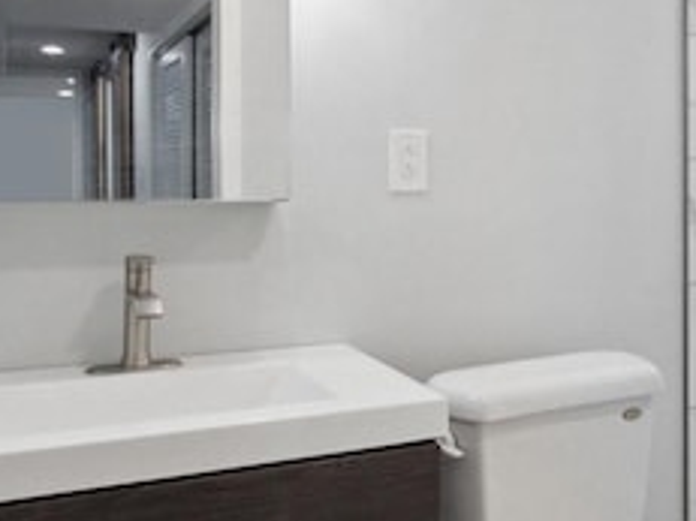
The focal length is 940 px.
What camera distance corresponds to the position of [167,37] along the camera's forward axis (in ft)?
5.91

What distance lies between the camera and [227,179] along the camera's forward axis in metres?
1.82

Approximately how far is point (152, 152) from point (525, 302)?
0.85 m

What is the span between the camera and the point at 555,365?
6.05ft

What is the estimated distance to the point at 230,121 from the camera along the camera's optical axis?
6.00ft

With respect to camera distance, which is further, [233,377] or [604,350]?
[604,350]

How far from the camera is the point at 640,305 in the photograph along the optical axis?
2.16 meters

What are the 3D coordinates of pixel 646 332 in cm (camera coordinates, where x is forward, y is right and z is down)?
(217, 72, 17)

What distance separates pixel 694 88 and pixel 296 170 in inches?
39.9

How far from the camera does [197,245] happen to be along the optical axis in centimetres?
185

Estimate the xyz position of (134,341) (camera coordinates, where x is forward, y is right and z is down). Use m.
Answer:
(1.73, -0.36, 0.14)

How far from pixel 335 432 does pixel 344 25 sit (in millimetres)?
897

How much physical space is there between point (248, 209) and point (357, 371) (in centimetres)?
41

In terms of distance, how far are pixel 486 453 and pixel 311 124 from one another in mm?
726

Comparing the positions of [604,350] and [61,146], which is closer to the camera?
[61,146]

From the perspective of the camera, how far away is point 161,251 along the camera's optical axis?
183cm

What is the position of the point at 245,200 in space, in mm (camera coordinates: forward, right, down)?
(1830, -182, -115)

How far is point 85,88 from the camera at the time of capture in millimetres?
1750

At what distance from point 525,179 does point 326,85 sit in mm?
491

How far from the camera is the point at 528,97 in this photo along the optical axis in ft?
6.70
